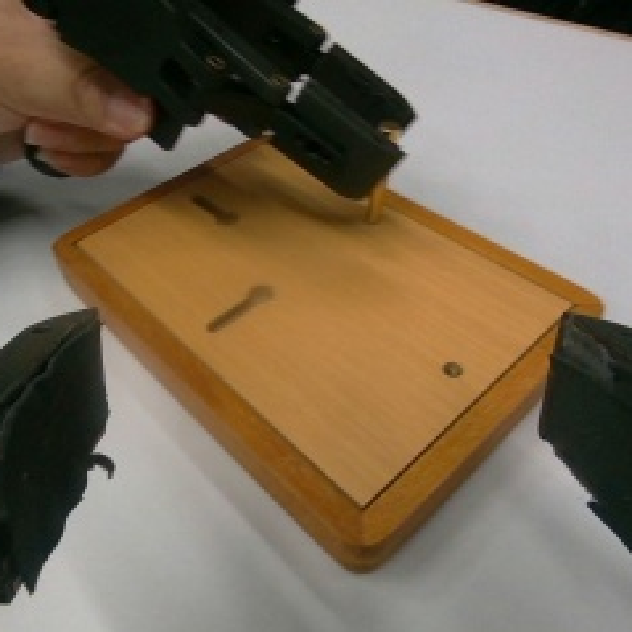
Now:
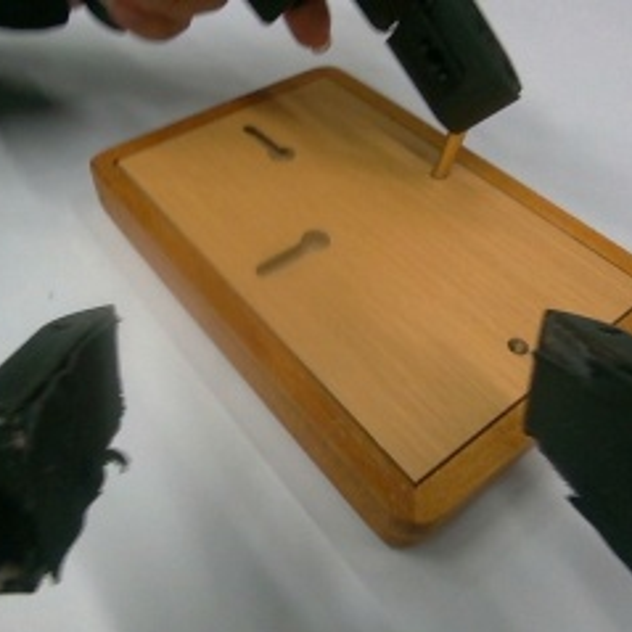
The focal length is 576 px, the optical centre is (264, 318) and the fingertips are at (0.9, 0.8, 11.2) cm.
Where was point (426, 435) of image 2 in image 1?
[371, 462]
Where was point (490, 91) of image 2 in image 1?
[377, 157]
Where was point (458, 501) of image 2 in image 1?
[404, 520]
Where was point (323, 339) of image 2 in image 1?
[272, 384]
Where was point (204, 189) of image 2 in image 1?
[157, 258]
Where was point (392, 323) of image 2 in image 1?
[335, 362]
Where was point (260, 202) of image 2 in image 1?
[208, 264]
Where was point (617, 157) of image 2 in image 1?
[539, 186]
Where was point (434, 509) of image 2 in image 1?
[382, 530]
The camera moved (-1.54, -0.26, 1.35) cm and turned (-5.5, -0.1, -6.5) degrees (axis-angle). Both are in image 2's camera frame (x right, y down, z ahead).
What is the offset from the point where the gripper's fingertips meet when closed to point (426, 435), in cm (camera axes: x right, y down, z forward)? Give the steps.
Match in image 1: (371, 462)
Lens distortion: small
Corrected for the turn = (371, 462) rotated by (5.5, 0.1, 6.5) degrees = (356, 416)
Parallax in x = 356 - 426 = -70 px
Pixels from centre = 356 - 264 = 92 px
Depth = (focal length · move right - pixels from centre · move ahead) / parallax = (576 · (-1.54) - 92 · 1.35) / (-70) = (-887.04 - 124.2) / (-70) = -1011.24 / (-70) = 14.4 cm
Right of the camera = (x - centre x) · depth / focal length = (426 - 264) · 14.4 / 576 = 4.1 cm
Down from the camera = (y - centre y) · depth / focal length = (435 - 318) · 14.4 / 576 = 2.9 cm
From the fingertips = (right, down, depth) - fingertips = (4.1, 2.9, 14.4) - (0.9, 0.8, 11.2) = (3.2, 2.1, 3.2) cm
If I closed now, would that point be between the fingertips? no
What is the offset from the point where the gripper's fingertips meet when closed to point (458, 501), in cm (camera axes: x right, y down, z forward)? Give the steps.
Match in image 1: (404, 520)
Lens distortion: small
Corrected for the turn = (404, 520) rotated by (5.5, 0.1, 6.5) degrees = (381, 474)
Parallax in x = 381 - 458 = -77 px
Pixels from centre = 381 - 264 = 117 px
Depth = (focal length · move right - pixels from centre · move ahead) / parallax = (576 · (-1.54) - 117 · 1.35) / (-77) = (-887.04 - 157.95) / (-77) = -1044.99 / (-77) = 13.6 cm
Right of the camera = (x - centre x) · depth / focal length = (458 - 264) · 13.6 / 576 = 4.6 cm
Down from the camera = (y - centre y) · depth / focal length = (501 - 318) · 13.6 / 576 = 4.3 cm
From the fingertips = (right, down, depth) - fingertips = (4.6, 4.3, 13.6) - (0.9, 0.8, 11.2) = (3.7, 3.5, 2.4) cm
If I closed now, would that point be between the fingertips? no
